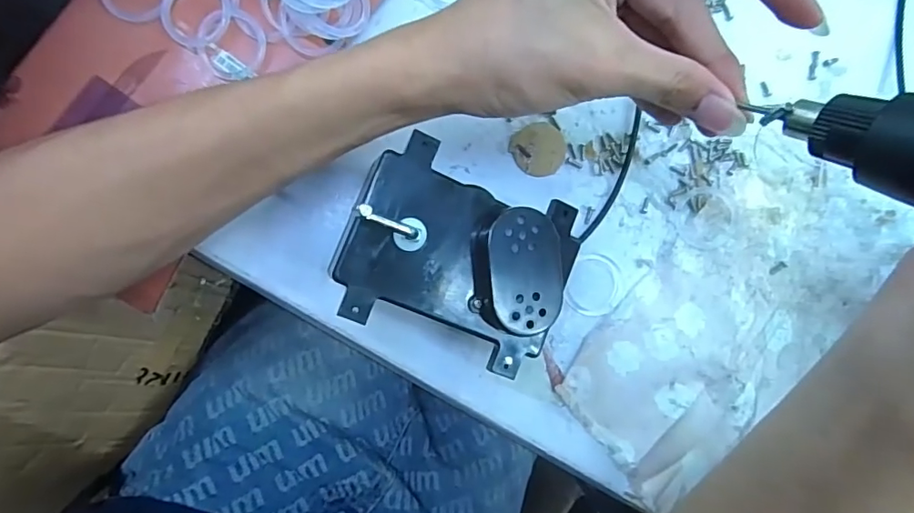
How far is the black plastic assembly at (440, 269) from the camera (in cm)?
21.9
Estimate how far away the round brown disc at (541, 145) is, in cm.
27.4
